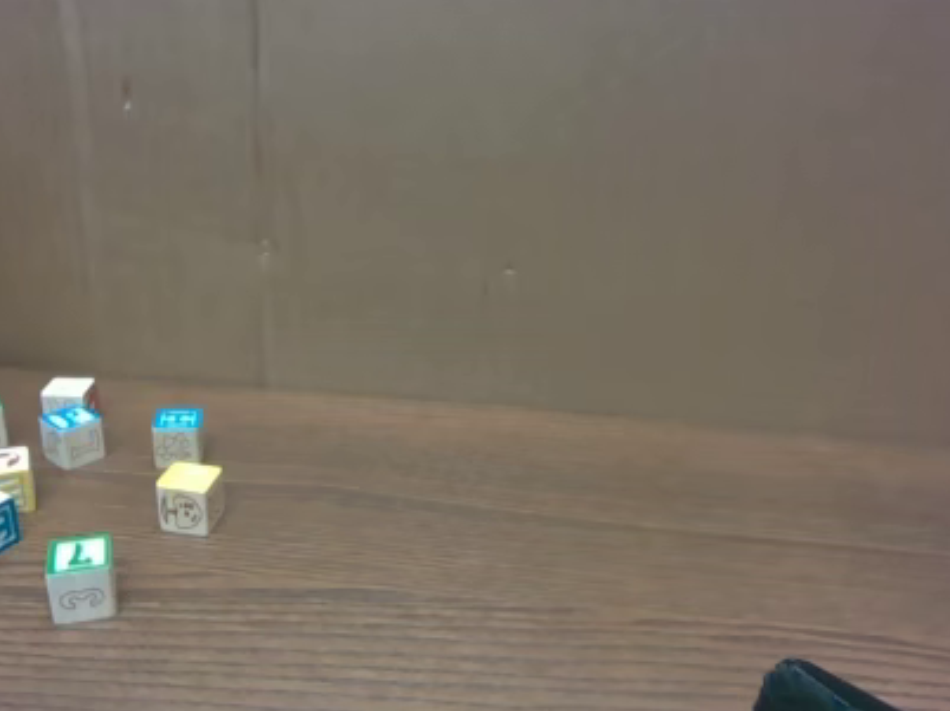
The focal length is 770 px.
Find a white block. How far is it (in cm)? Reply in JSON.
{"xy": [79, 563], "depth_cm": 36.9}
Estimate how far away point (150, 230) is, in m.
0.605
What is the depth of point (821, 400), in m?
0.604
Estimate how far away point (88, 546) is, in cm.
38.1
